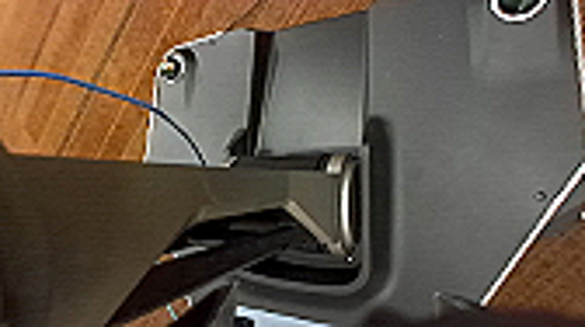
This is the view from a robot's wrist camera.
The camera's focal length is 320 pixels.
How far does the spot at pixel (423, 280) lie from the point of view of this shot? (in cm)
36.5 centimetres

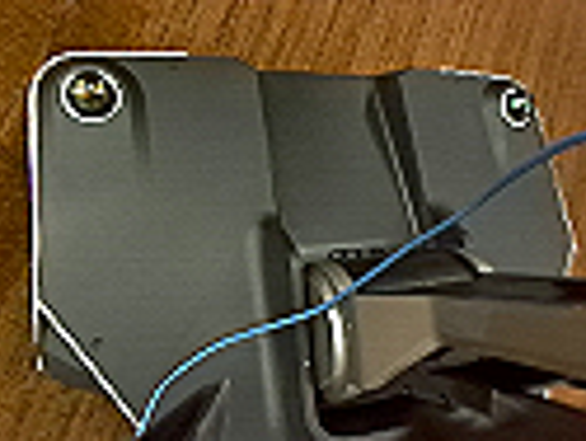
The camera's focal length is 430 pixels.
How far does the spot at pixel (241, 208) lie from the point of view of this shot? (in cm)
42.7 centimetres

